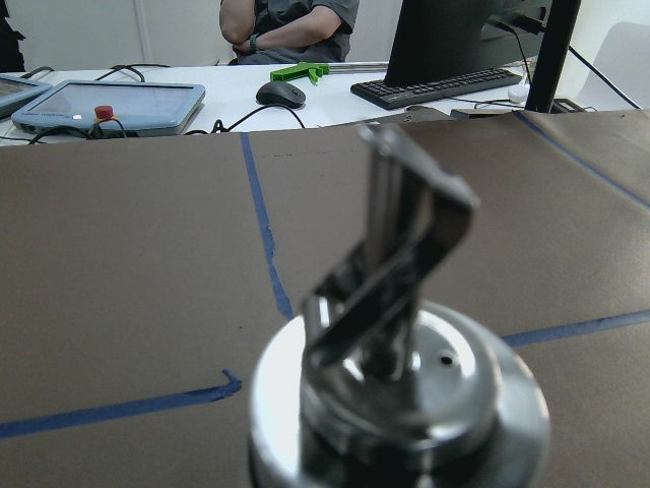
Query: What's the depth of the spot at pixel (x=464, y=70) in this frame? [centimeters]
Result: Measured from the camera, the spot at pixel (x=464, y=70) is 74.6cm away.
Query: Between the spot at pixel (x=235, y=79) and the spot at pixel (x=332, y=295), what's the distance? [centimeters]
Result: Straight-line distance, the spot at pixel (x=235, y=79) to the spot at pixel (x=332, y=295): 103.1cm.
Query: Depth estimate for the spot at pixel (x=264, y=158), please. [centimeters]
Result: In camera coordinates, the spot at pixel (x=264, y=158) has a depth of 55.3cm.
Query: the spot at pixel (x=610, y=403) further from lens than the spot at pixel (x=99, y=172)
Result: No
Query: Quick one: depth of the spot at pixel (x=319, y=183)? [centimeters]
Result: The spot at pixel (x=319, y=183) has a depth from the camera of 50.7cm.
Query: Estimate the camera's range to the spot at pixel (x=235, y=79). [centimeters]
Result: The camera sees the spot at pixel (x=235, y=79) at a depth of 111.6cm.
